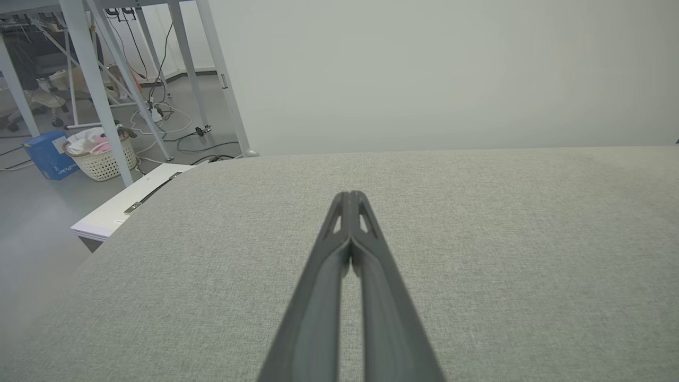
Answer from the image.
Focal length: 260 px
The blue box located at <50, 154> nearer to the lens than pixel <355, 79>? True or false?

false

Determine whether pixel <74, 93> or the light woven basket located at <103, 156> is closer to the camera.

the light woven basket located at <103, 156>

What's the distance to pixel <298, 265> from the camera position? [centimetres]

approx. 26.8 centimetres

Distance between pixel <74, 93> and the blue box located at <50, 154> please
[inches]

approx. 42.9 inches

